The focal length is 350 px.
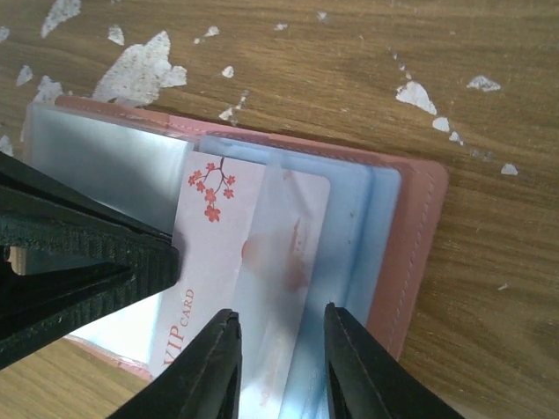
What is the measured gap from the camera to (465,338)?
10.3cm

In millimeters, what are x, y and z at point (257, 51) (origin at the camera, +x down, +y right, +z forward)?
(-58, -8, 126)

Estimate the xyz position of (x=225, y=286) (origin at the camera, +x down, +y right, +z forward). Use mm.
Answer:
(26, -18, 118)

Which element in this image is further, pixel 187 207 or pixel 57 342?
pixel 57 342

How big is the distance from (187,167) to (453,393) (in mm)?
113

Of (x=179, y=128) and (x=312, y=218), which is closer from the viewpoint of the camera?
(x=312, y=218)

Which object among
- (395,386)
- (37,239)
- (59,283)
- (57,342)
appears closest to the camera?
(395,386)

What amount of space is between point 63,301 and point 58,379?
0.075 meters

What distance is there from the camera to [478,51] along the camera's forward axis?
0.335ft

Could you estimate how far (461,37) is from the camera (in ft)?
0.340

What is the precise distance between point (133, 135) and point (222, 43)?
0.162 feet

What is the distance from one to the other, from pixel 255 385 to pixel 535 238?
0.321 feet

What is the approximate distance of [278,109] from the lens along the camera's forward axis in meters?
0.123

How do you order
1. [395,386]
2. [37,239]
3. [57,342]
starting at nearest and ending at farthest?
[395,386]
[37,239]
[57,342]

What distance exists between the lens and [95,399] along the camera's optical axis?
0.150 m

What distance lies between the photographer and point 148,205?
133 mm

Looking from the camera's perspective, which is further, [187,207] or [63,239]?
[187,207]

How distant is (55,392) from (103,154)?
0.113m

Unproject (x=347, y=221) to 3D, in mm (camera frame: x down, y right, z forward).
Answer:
(4, 21, 105)

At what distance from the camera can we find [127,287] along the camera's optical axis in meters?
0.116

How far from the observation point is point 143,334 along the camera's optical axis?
0.133 meters

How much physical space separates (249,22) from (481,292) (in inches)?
4.75

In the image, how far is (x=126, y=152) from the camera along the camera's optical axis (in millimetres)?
136
